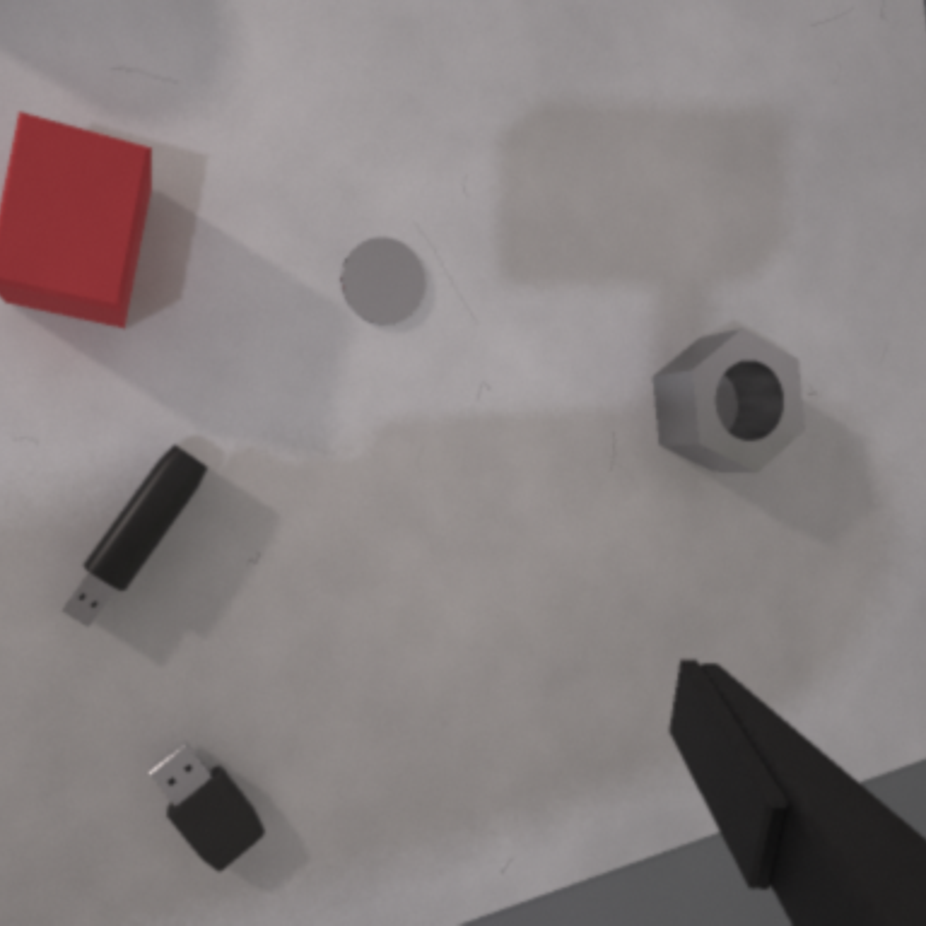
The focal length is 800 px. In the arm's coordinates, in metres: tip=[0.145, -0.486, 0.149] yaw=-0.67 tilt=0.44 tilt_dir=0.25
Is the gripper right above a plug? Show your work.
Plug: pixel (136, 531)
Spot straight below the gripper: (229, 573)
Offset right in the image ~ -0.025 m
Offset up in the image ~ 0.014 m
Image right, in the arm's axes = (cos(yaw), sin(yaw)) = (cos(-0.67), sin(-0.67)) = (0.784, -0.621)
Image up, in the arm's axes = (-sin(yaw), cos(yaw)) = (0.621, 0.784)
Move = offset right * image right + offset up * image up = -0.025 * (0.784, -0.621) + 0.014 * (0.621, 0.784) = (-0.011, 0.027) m
New position = tip + move = (0.145, -0.486) + (-0.011, 0.027) = (0.134, -0.459) m
Length of the move = sqrt((-0.011)**2 + 0.027**2) = 0.029 m
Lined up (within 0.02 m)? 0.029 >= 0.02, so no
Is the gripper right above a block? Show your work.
Block: pixel (71, 220)
Spot straight below the gripper: (229, 573)
Offset right in the image ~ -0.040 m
Offset up in the image ~ 0.087 m
Image right, in the arm's axes = (cos(yaw), sin(yaw)) = (cos(-0.67), sin(-0.67)) = (0.784, -0.621)
Image up, in the arm's axes = (-sin(yaw), cos(yaw)) = (0.621, 0.784)
Move = offset right * image right + offset up * image up = -0.040 * (0.784, -0.621) + 0.087 * (0.621, 0.784) = (0.023, 0.093) m
New position = tip + move = (0.145, -0.486) + (0.023, 0.093) = (0.168, -0.393) m
Length of the move = sqrt(0.023**2 + 0.093**2) = 0.096 m
Lined up (within 0.02 m)? 0.096 >= 0.02, so no
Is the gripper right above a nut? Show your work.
Nut: pixel (755, 394)
Spot straight below the gripper: (229, 573)
Offset right in the image ~ 0.166 m
Offset up in the image ~ 0.054 m
Image right, in the arm's axes = (cos(yaw), sin(yaw)) = (cos(-0.67), sin(-0.67)) = (0.784, -0.621)
Image up, in the arm's axes = (-sin(yaw), cos(yaw)) = (0.621, 0.784)
Move = offset right * image right + offset up * image up = 0.166 * (0.784, -0.621) + 0.054 * (0.621, 0.784) = (0.164, -0.061) m
New position = tip + move = (0.145, -0.486) + (0.164, -0.061) = (0.309, -0.547) m
Length of the move = sqrt(0.164**2 + (-0.061)**2) = 0.175 m
Lined up (within 0.02 m)? 0.175 >= 0.02, so no
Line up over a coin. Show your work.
Coin: pixel (382, 280)
Spot straight below the gripper: (229, 573)
Offset right in the image ~ 0.043 m
Offset up in the image ~ 0.085 m
Image right, in the arm's axes = (cos(yaw), sin(yaw)) = (cos(-0.67), sin(-0.67)) = (0.784, -0.621)
Image up, in the arm's axes = (-sin(yaw), cos(yaw)) = (0.621, 0.784)
Move = offset right * image right + offset up * image up = 0.043 * (0.784, -0.621) + 0.085 * (0.621, 0.784) = (0.086, 0.040) m
New position = tip + move = (0.145, -0.486) + (0.086, 0.040) = (0.231, -0.446) m
Length of the move = sqrt(0.086**2 + 0.040**2) = 0.095 m
Lined up before the move (within 0.02 m)? 0.095 >= 0.02, so no
